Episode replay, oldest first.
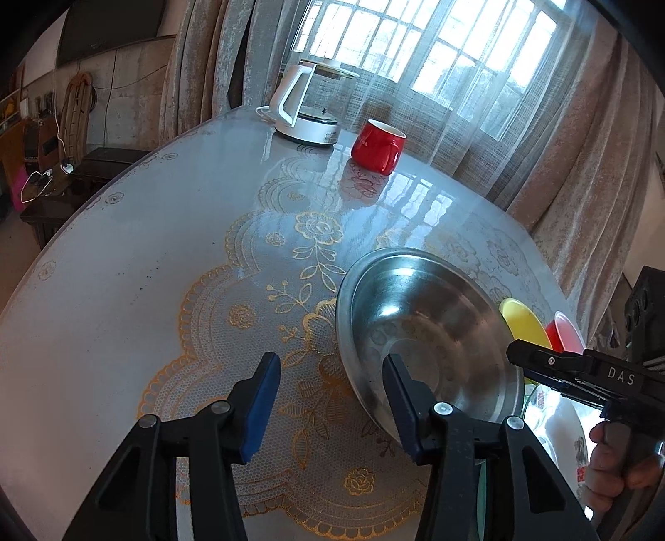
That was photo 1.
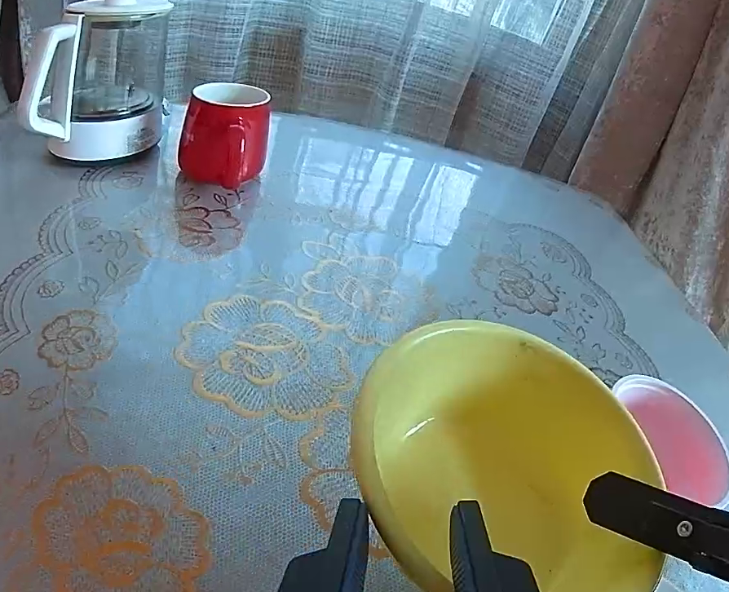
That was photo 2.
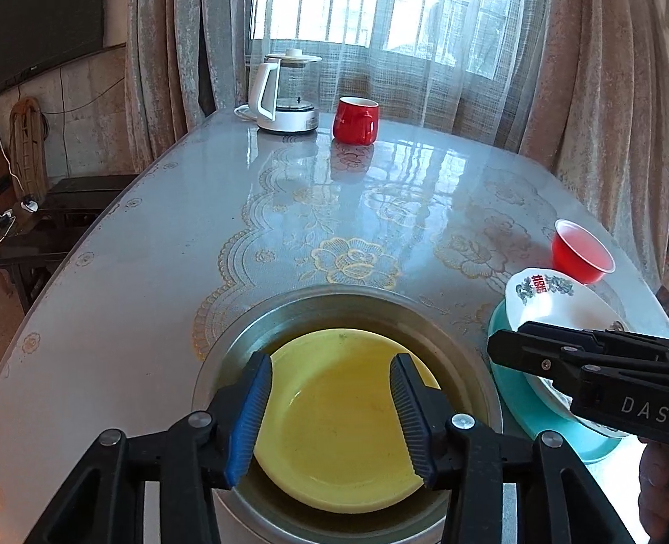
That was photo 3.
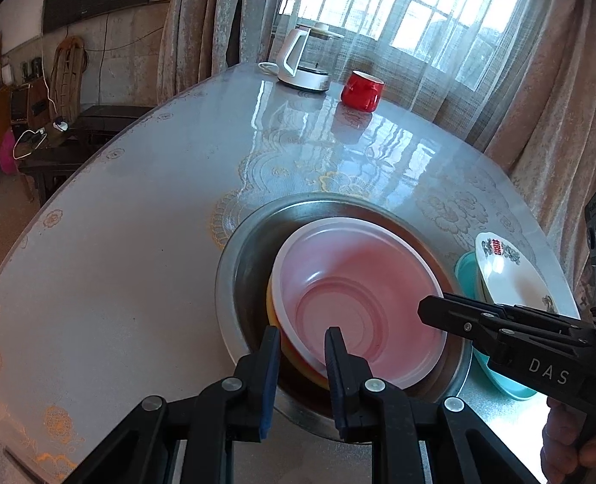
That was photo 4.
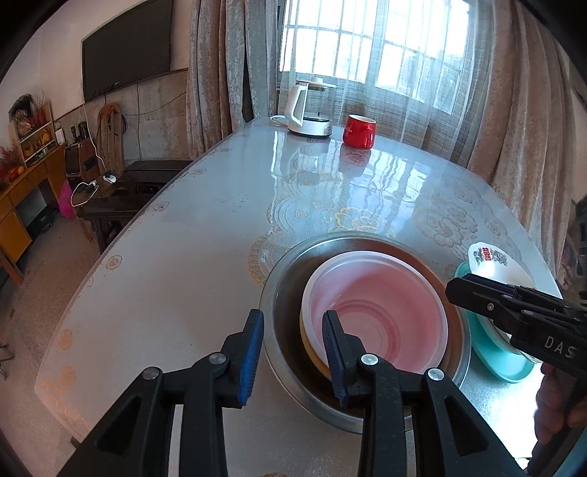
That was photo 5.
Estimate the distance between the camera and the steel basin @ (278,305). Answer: 6.1 in
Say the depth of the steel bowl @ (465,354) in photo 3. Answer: 7.4 in
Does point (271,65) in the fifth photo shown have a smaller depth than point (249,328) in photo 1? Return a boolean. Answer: false
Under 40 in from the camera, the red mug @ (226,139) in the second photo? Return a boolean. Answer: true
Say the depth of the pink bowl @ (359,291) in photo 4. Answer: 7.5 in
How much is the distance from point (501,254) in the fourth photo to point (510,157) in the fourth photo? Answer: 36.8 in
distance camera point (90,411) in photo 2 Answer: 9.8 in
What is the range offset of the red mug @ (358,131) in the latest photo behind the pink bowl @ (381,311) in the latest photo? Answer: 12.5 in
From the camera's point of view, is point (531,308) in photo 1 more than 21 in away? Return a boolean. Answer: false
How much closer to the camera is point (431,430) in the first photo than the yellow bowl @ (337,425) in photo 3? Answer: 4.6 in
